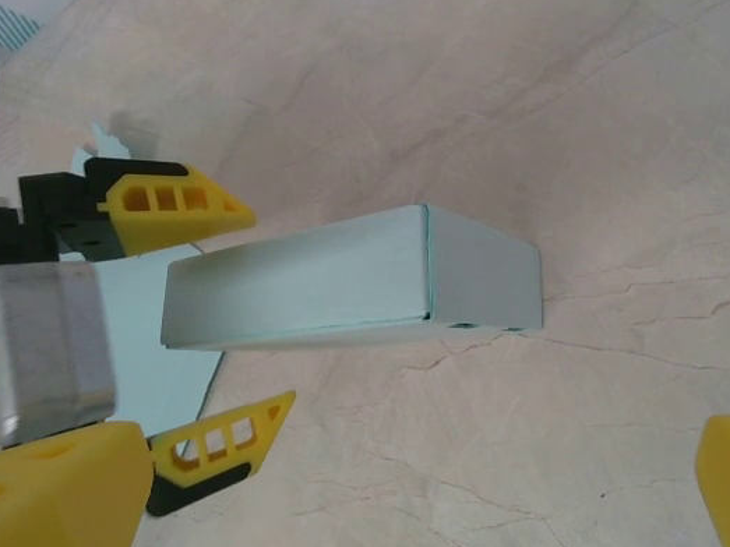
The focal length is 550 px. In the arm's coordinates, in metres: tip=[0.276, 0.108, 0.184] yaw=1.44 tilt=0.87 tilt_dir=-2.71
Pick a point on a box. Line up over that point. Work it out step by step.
Box: at (411, 272)
Where the gripper would land: (637, 402)
Offset right in the picture: about -0.049 m
Offset up in the picture: about 0.046 m
Picture right, in the arm's axes = (cos(yaw), sin(yaw)) = (cos(1.44), sin(1.44)) = (0.130, 0.991)
Picture up, in the arm's axes = (-sin(yaw), cos(yaw)) = (-0.991, 0.130)
Move = offset right * picture right + offset up * picture up = -0.049 * (0.130, 0.991) + 0.046 * (-0.991, 0.130) = (-0.052, -0.043) m
Goal = tip + move = (0.276, 0.108) + (-0.052, -0.043) = (0.224, 0.065) m
Distance to move = sqrt((-0.052)^2 + (-0.043)^2) = 0.067 m
Already lined up (within 0.02 m)? 0.067 >= 0.02, so no
